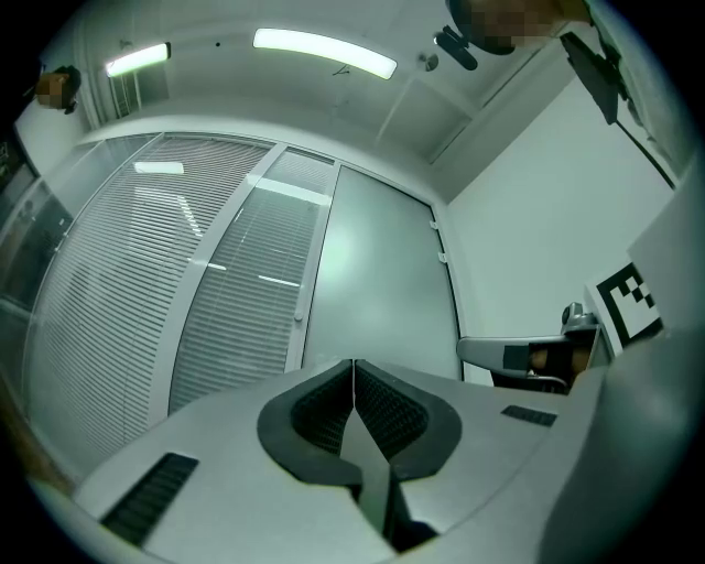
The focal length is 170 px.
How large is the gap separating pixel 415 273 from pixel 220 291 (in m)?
0.940

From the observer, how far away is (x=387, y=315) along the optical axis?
0.740 metres

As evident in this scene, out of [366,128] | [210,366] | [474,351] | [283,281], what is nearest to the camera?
[474,351]

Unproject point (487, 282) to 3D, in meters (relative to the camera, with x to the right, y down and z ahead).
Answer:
(0.968, 0.020, 1.001)

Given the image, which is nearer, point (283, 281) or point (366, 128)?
point (283, 281)

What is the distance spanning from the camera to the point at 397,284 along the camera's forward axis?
0.835 metres

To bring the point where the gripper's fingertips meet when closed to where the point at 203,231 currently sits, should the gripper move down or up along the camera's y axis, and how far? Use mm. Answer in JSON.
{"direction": "up", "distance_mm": 257}

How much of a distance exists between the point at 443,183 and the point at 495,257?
56.58 inches

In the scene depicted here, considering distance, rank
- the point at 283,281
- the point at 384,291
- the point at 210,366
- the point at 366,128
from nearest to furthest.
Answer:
the point at 210,366
the point at 283,281
the point at 384,291
the point at 366,128

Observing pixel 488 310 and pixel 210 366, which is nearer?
pixel 210 366

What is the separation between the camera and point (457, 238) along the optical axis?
1285mm

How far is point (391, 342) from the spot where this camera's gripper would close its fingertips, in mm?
643

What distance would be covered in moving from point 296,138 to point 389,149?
1.156m

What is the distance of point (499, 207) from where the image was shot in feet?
3.283

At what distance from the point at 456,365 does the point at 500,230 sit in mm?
1012

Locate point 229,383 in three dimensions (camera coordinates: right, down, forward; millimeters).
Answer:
(-389, 331, 405)

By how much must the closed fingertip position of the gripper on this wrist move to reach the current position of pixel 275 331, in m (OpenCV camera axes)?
(-0.273, 0.125, 0.426)

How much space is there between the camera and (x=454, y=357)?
0.786 m

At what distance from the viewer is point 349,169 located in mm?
1144

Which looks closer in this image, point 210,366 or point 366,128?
point 210,366

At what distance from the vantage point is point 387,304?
764mm

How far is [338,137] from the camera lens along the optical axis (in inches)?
52.89

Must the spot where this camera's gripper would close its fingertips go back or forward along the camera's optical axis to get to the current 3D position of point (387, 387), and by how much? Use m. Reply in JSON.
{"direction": "back", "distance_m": 0.035}

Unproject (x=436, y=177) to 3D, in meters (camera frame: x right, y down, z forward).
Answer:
(1.115, -1.350, 1.858)

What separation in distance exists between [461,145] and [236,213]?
292.6 cm

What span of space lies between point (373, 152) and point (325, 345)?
1.787 m

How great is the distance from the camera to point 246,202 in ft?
2.254
